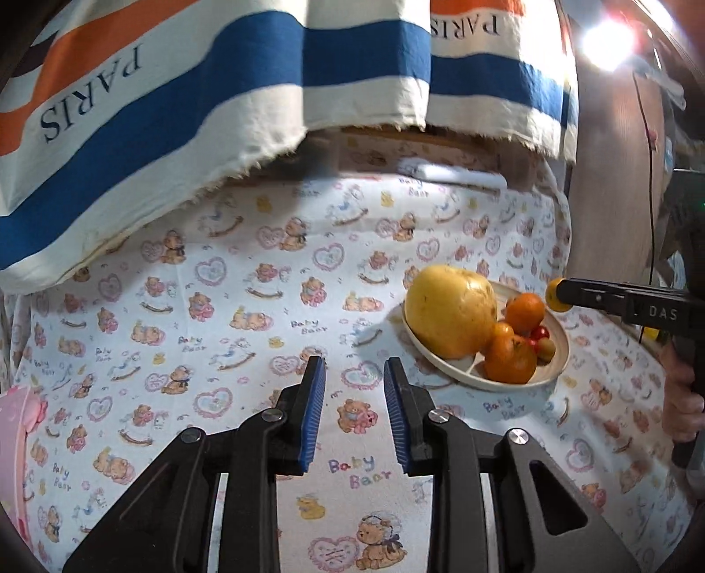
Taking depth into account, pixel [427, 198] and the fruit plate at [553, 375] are 9.4 in apart.
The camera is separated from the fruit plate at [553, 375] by 7.3 in.
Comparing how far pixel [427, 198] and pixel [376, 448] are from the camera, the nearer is pixel [376, 448].
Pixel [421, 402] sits 3.4 in from the camera.
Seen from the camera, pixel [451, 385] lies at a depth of 8.5 in.
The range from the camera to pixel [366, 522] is 4.7 in.
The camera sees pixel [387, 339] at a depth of 10.8 in.
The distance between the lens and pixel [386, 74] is 6.8 in.
